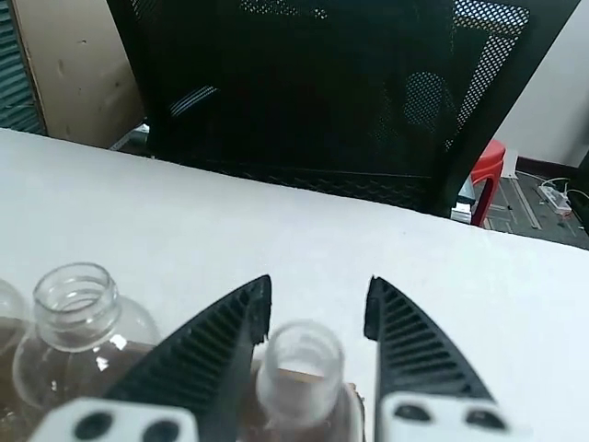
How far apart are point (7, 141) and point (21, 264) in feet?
0.574

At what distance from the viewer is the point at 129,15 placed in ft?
1.536

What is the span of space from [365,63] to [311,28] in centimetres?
6.7

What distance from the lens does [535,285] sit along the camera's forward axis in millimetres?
314

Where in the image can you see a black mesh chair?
[313,92]

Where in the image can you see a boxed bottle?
[78, 308]

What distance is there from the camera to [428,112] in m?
0.477

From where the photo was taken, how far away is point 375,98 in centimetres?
47.0

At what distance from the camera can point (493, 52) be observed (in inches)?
15.85

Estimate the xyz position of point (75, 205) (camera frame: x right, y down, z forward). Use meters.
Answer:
(-0.178, -0.012, 0.323)

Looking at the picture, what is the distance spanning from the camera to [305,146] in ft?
1.794

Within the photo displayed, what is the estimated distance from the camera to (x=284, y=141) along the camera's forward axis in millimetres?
546

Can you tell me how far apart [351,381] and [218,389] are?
16.0 centimetres

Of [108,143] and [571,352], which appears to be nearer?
[571,352]

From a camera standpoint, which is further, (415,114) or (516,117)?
(516,117)

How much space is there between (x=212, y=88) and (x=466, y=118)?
0.305m

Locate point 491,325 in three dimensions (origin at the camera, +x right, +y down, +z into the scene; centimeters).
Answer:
(12.5, 6.9, 27.7)

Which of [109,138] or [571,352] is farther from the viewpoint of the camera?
[109,138]

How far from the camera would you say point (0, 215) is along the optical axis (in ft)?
0.994
